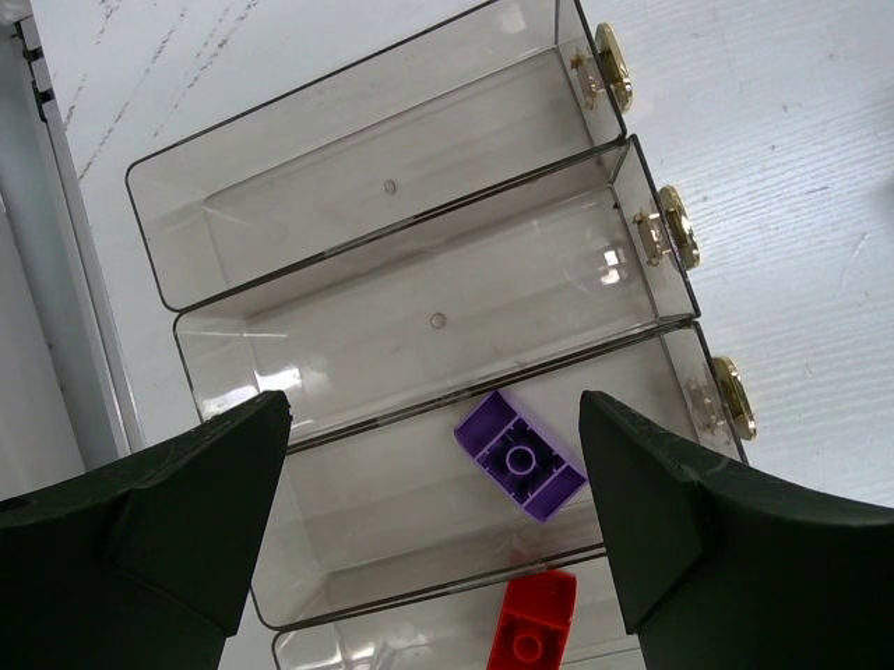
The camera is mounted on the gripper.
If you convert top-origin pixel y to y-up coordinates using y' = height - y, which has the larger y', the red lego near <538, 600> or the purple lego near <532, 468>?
The purple lego
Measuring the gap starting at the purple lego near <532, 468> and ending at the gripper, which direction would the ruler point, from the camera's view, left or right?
Left
